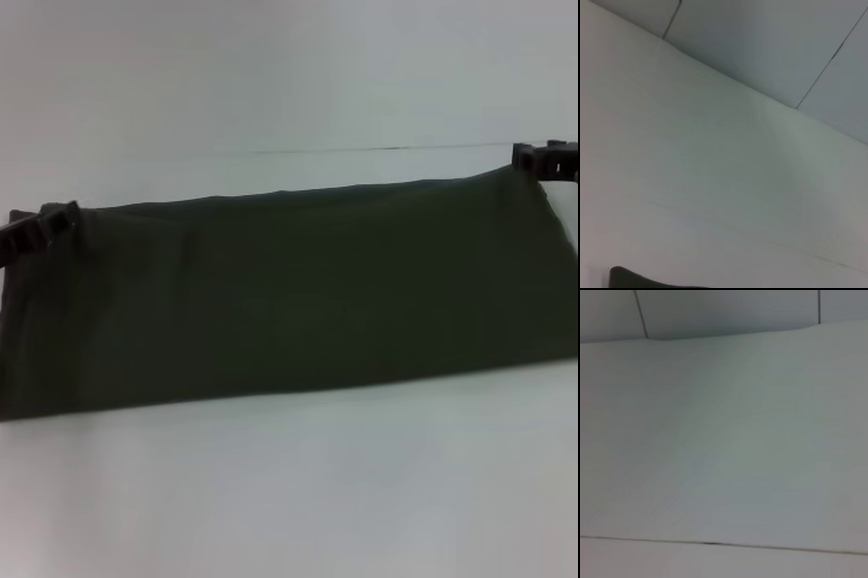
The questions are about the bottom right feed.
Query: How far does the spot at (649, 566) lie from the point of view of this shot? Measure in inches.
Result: 13.0in
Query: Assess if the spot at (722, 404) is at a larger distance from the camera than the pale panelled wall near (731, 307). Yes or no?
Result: No
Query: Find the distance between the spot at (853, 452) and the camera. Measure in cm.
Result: 41.9cm
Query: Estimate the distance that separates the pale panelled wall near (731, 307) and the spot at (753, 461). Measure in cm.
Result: 48.2cm
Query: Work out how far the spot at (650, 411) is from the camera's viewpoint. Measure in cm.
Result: 59.2cm
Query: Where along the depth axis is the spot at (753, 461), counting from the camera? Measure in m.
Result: 0.434m
